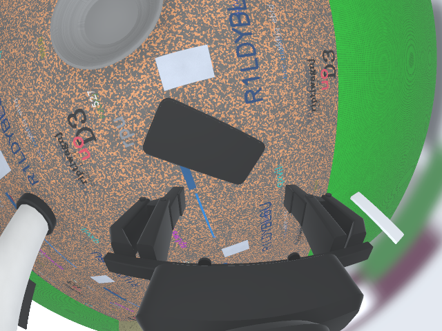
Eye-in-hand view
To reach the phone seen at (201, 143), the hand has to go left.
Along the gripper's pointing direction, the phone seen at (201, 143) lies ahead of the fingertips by 9 centimeters.
